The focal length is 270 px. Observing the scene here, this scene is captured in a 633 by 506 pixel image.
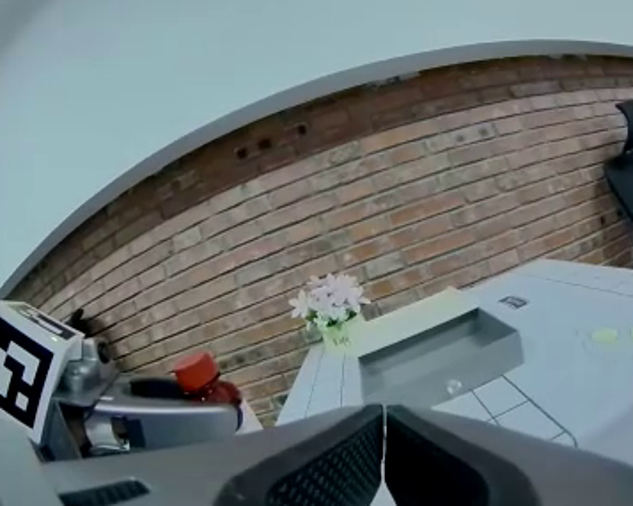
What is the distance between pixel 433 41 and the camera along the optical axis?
59.6 cm

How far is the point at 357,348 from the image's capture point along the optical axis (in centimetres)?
44.1

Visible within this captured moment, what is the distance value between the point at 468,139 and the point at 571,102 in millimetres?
491

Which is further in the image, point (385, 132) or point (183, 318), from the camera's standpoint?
point (183, 318)

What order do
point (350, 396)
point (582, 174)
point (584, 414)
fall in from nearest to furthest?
1. point (584, 414)
2. point (350, 396)
3. point (582, 174)

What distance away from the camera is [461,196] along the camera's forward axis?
2.384 feet

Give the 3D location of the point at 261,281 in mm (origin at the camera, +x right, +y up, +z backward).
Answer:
(-170, -85, -835)

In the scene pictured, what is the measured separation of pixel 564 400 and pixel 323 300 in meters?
0.500

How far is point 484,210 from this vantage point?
0.715 metres

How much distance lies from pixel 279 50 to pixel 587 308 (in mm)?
939

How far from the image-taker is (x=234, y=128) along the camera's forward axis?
2.542 feet

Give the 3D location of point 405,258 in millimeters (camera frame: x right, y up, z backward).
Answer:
(260, -13, -761)

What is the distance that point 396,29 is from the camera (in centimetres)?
61.1

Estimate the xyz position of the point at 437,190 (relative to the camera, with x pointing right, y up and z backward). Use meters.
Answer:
(0.352, 0.193, -0.739)

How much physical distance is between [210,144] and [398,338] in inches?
31.86

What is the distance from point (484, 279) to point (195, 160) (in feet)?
3.277

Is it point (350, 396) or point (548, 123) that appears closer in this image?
point (350, 396)

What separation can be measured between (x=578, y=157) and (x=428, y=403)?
100.5 cm

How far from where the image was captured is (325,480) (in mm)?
59

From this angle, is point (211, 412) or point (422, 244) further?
point (422, 244)

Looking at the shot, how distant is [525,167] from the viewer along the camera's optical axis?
686mm

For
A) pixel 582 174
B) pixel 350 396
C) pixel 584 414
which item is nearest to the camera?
pixel 584 414

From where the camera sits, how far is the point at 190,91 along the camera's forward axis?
0.699 m
